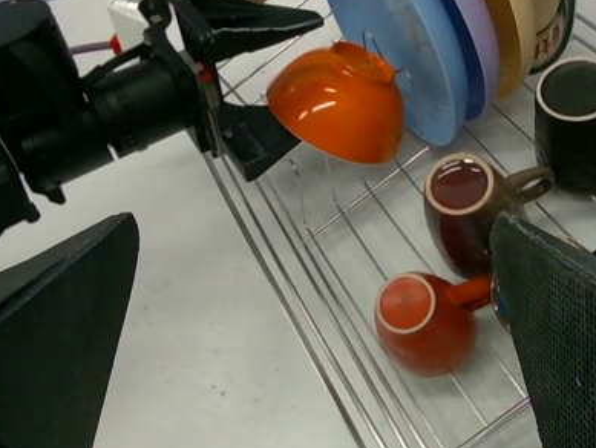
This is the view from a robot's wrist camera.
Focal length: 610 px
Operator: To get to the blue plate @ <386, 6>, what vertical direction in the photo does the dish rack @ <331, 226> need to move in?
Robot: up
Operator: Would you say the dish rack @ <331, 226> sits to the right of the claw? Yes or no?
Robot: yes
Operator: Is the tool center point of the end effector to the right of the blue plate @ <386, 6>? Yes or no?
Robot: no
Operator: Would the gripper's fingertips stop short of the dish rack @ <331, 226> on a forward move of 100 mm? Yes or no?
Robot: yes
